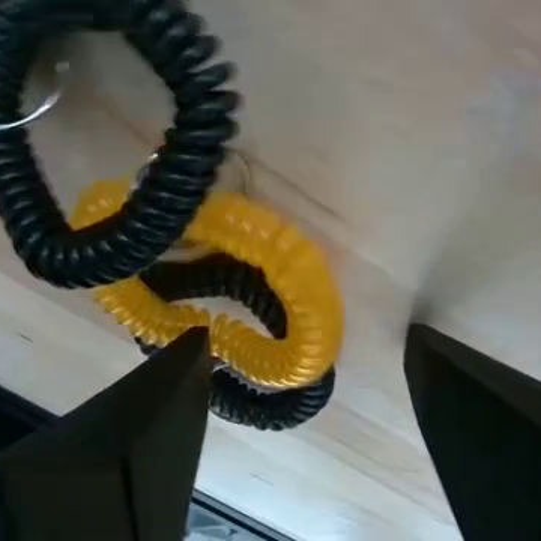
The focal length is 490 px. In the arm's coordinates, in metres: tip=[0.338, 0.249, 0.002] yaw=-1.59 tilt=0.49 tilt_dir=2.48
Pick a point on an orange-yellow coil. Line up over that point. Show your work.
Orange-yellow coil: pixel (311, 301)
Spot straight below the gripper: (319, 351)
Gap right in the image ≈ -0.001 m
Gap up in the image ≈ 0.022 m
Image right, in the arm's axes = (cos(yaw), sin(yaw)) = (cos(-1.59), sin(-1.59)) = (-0.019, -1.000)
Image up, in the arm's axes = (-sin(yaw), cos(yaw)) = (1.000, -0.019)
Move = gap right × image right + gap up × image up = -0.001 × (-0.019, -1.000) + 0.022 × (1.000, -0.019) = (0.022, 0.001) m
Target = tip + move = (0.338, 0.249) + (0.022, 0.001) = (0.360, 0.250) m
Distance to move = √(0.022² + 0.001²) = 0.022 m
Lined up already (within 0.02 m)? 0.022 ≥ 0.02, so no
